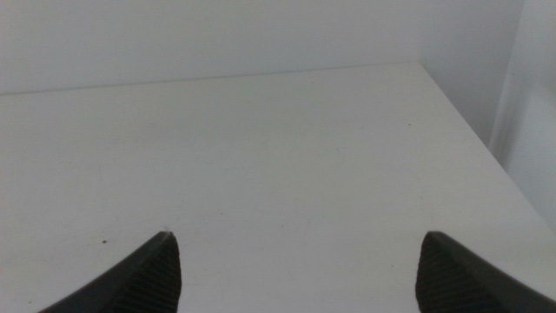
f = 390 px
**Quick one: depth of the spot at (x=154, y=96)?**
roughly 56.1 cm

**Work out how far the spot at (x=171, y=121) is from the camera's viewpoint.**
roughly 49.9 cm

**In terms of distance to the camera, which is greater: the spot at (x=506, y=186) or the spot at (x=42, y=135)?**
the spot at (x=42, y=135)

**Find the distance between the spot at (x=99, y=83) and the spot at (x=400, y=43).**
roughly 47.5 cm

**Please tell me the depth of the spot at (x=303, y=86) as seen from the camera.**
roughly 56.8 cm

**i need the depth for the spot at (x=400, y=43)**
roughly 60.0 cm

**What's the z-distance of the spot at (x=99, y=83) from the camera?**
roughly 62.9 cm

